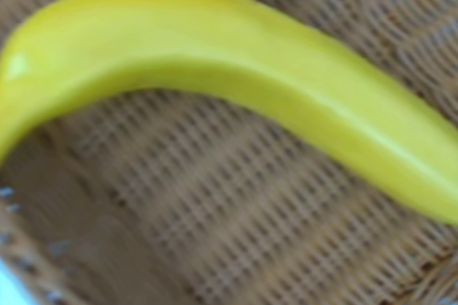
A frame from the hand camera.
you're the gripper. is the banana located at [236, 77] less than 3 inches from your fingertips? True or false?
False.
